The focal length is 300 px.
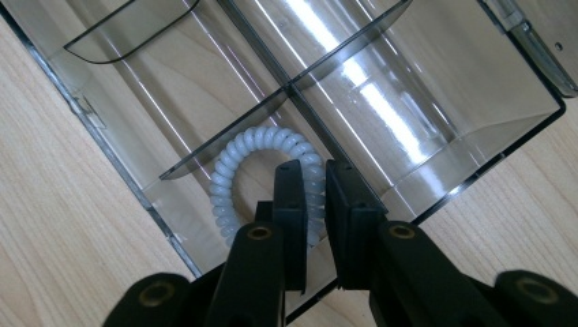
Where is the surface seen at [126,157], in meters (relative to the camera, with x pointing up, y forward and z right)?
(0.003, 0.131, -0.072)

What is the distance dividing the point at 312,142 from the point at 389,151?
35 mm

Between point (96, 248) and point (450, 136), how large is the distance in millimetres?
168

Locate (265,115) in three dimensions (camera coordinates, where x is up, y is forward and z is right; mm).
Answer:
(20, 118, -9)

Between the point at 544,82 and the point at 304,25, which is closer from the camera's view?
the point at 544,82

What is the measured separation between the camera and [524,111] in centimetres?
13.8

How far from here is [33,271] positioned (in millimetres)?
130

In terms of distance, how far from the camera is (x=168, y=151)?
13.2 centimetres

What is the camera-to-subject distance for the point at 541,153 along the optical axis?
138 millimetres

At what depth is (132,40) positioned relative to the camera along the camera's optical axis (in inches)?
4.91

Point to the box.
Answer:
[423, 102]

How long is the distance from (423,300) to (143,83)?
0.436 feet

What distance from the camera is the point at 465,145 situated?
12.6 centimetres

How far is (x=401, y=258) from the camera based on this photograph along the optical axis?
0.062 meters

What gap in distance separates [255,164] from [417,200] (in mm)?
67

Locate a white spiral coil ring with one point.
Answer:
(235, 160)

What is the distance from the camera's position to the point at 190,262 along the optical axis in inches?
5.20

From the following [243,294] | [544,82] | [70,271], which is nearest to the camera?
[243,294]

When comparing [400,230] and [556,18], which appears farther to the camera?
[556,18]
